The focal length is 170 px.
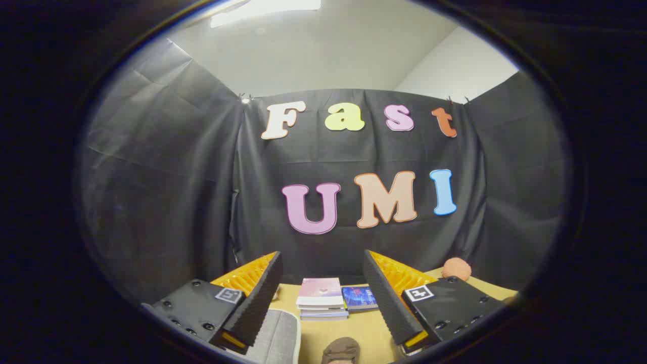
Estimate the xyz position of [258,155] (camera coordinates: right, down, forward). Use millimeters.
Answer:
(-430, -230, 924)

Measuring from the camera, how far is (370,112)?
3.030ft

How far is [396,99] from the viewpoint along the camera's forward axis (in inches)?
36.40

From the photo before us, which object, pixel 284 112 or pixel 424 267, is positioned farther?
pixel 284 112

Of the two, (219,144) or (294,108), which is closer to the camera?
(219,144)

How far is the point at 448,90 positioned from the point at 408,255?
1.516m

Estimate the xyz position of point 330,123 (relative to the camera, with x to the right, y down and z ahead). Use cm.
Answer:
(0.6, -45.3, 92.9)

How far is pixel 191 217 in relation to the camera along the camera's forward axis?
0.549m

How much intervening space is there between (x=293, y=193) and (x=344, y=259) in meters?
0.516

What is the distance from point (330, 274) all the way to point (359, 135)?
0.941 m

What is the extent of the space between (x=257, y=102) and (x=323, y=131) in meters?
0.604

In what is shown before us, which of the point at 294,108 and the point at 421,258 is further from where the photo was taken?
the point at 294,108

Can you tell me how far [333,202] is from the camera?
35.00 inches

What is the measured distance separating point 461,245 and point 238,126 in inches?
69.61

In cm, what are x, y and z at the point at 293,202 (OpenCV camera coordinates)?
(-19.9, 9.0, 91.0)

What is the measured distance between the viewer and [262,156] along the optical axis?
3.052 ft

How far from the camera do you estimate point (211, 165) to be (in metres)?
0.717

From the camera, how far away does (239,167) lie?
0.907 metres

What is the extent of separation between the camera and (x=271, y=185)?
907 mm

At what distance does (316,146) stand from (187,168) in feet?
2.317

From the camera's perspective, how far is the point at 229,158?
2.871 feet
